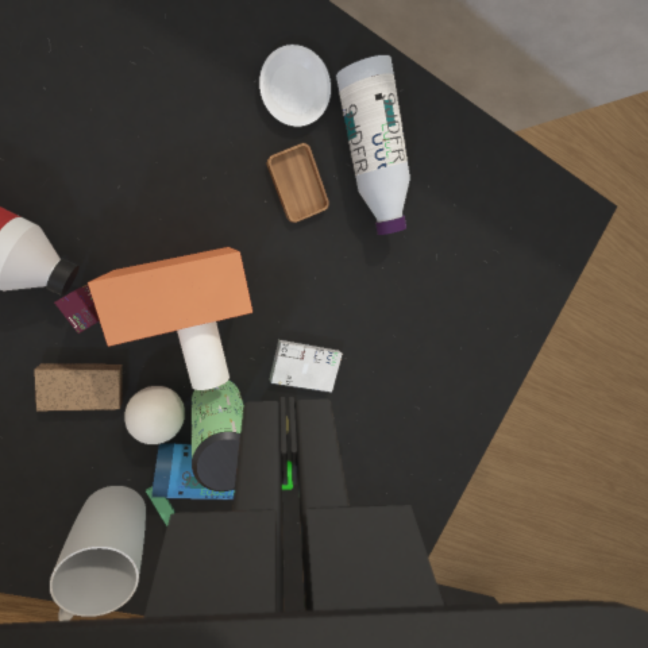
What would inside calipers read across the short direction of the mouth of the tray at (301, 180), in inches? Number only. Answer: 1.6
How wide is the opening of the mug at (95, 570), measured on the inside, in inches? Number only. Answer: 2.7
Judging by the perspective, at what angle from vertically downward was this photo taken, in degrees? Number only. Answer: 22
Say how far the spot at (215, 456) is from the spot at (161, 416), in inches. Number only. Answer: 3.6
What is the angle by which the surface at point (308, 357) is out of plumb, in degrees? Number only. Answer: 90
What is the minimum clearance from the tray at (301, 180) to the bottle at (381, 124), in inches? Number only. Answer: 1.3
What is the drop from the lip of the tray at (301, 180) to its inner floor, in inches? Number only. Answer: 0.3
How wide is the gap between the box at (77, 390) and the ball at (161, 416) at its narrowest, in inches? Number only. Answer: 0.3
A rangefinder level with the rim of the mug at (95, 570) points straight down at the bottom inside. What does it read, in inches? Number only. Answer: 3.5
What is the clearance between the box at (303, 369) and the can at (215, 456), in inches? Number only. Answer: 1.4
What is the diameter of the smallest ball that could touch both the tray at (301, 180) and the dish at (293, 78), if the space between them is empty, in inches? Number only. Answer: 0.6
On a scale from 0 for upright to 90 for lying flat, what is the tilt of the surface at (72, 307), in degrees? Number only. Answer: 90
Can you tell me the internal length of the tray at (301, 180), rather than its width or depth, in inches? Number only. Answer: 2.5
